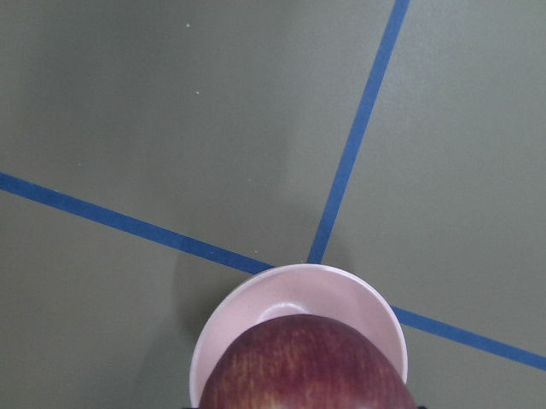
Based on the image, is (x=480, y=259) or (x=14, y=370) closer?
(x=14, y=370)

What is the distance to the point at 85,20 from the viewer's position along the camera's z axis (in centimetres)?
23.7

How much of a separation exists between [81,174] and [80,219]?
0.027m

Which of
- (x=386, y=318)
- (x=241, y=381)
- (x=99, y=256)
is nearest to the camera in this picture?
(x=241, y=381)

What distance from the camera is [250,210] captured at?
0.252 m

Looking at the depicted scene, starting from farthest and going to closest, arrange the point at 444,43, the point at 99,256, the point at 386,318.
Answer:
the point at 444,43 > the point at 99,256 > the point at 386,318

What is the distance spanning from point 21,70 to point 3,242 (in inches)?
4.02

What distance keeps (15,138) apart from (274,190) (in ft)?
0.515

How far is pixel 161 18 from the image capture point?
24.3 cm

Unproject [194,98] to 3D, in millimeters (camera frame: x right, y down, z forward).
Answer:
(-49, -67, 246)

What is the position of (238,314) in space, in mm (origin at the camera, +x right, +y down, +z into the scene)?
(-20, 63, 231)

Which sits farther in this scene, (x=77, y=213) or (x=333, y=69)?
(x=333, y=69)

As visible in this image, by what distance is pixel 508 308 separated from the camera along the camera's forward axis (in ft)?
0.915

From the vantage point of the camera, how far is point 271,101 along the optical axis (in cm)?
25.3

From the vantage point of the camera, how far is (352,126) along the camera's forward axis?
260 mm

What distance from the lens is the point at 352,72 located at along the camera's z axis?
0.852ft

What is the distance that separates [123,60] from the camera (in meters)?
0.240

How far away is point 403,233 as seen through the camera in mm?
267

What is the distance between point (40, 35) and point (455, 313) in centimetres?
32.0

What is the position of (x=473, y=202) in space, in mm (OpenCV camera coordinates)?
(138, -3, 273)

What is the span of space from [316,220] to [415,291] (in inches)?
3.32

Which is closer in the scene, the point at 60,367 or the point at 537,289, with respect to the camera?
the point at 60,367

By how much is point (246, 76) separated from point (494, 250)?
20.7 centimetres
